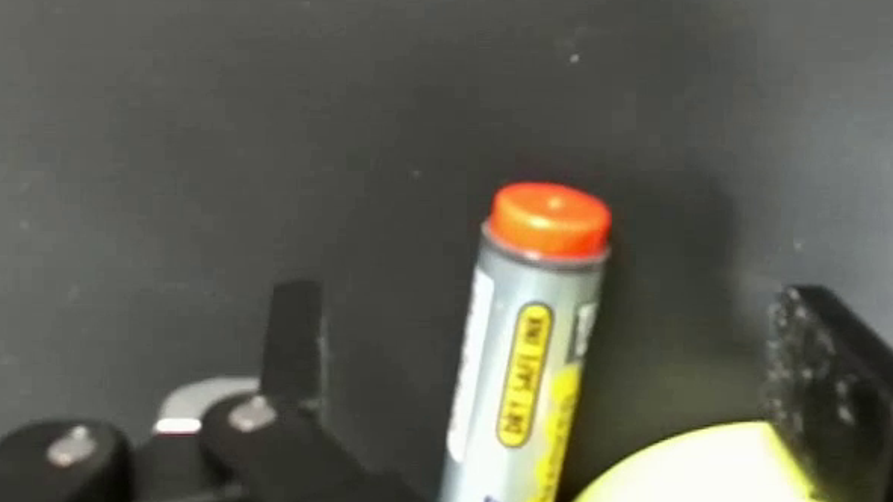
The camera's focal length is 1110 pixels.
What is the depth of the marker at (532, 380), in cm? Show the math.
Real size: about 1.8 cm
Opposite edges: (460, 366), (577, 389)
Size in pixels = sqrt((577 - 460)^2 + (389 - 366)^2) = 119 px
Distance = focal length * real size / size in pixels = 1110 * 1.8 / 119 = 16.8 cm
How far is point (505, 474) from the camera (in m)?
0.172
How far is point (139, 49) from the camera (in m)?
0.173
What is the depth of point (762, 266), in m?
0.176
